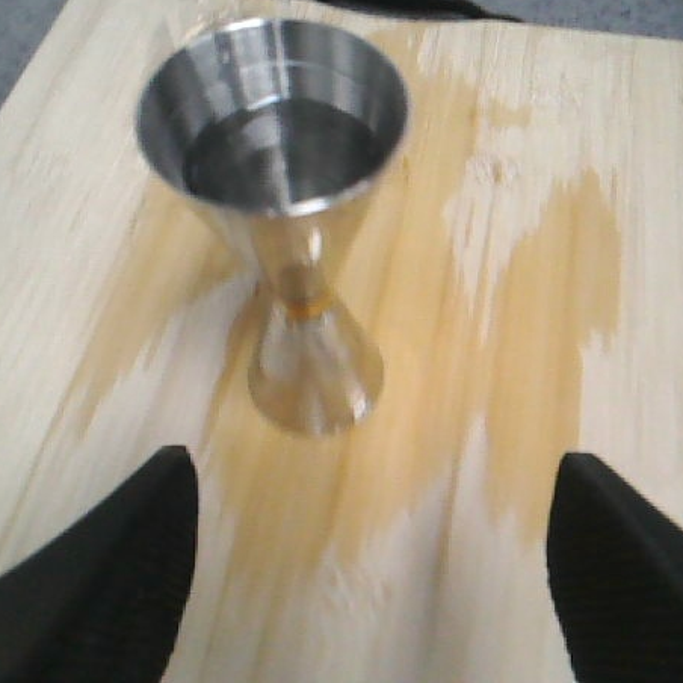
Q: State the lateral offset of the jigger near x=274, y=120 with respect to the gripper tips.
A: left by 1.9 centimeters
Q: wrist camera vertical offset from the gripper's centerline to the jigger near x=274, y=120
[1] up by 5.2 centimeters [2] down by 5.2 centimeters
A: 1
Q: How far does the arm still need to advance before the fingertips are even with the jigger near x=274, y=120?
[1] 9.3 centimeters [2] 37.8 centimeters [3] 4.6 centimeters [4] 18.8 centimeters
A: 3
